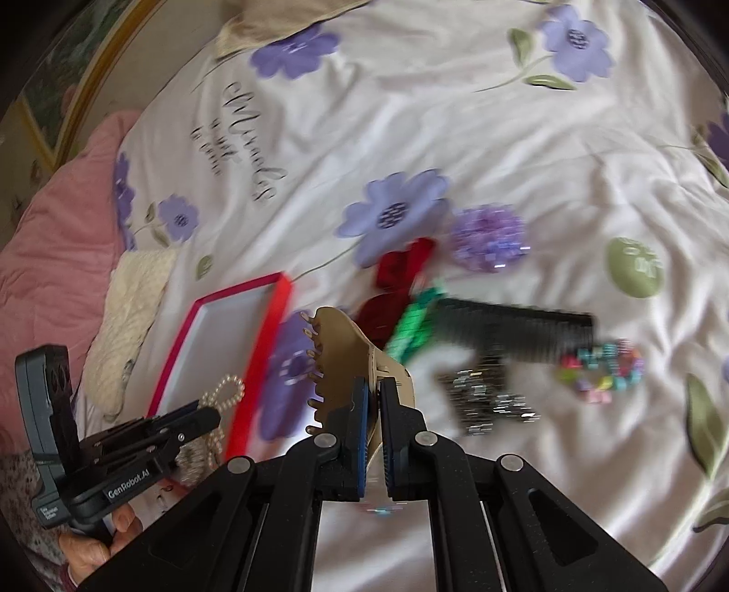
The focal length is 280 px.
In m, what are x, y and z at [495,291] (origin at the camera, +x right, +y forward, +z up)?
(0.111, 0.233, 0.019)

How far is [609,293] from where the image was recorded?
0.554ft

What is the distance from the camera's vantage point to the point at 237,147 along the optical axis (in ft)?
1.381

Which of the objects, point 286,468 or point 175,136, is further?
point 175,136

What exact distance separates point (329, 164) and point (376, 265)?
0.221 metres

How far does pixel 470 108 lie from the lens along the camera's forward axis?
332 millimetres

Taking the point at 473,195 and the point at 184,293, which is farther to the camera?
the point at 184,293

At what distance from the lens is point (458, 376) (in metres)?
0.208

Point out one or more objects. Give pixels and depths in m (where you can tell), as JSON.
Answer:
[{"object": "coloured bead bracelet", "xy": [602, 369]}, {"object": "silver clip", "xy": [488, 401], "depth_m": 0.181}, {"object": "box", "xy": [228, 337], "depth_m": 0.360}, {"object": "black comb", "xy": [515, 328], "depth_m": 0.203}]

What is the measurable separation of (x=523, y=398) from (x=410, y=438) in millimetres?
139

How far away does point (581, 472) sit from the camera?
0.116m

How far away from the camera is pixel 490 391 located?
0.185 metres

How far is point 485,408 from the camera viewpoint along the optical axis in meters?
0.178

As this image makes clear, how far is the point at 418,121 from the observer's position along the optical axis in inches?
14.22

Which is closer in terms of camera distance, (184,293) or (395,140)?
(395,140)

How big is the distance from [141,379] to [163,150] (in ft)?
1.622

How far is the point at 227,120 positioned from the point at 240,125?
0.032 meters

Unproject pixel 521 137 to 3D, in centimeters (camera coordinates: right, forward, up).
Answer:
(22.0, 30.6, 25.5)
